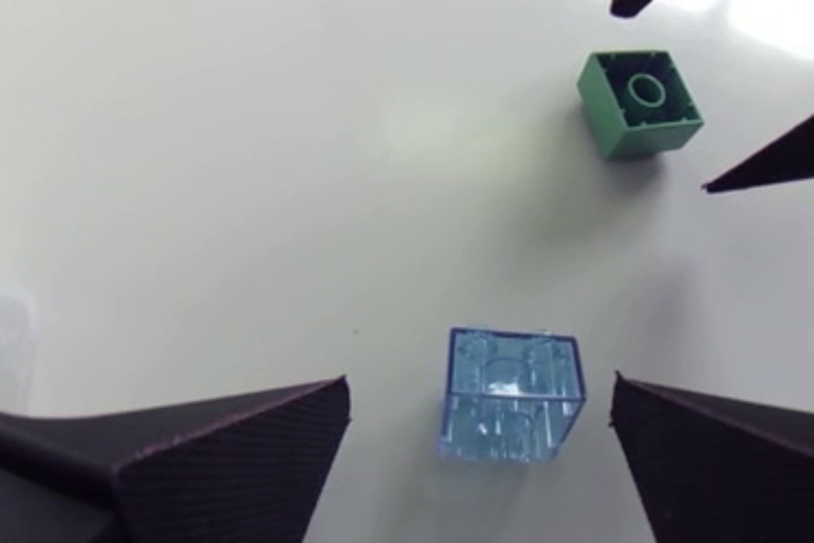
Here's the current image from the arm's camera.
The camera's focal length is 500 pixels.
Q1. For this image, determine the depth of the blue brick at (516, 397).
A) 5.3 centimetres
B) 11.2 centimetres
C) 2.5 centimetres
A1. B

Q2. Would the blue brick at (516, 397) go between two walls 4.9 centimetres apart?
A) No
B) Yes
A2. B

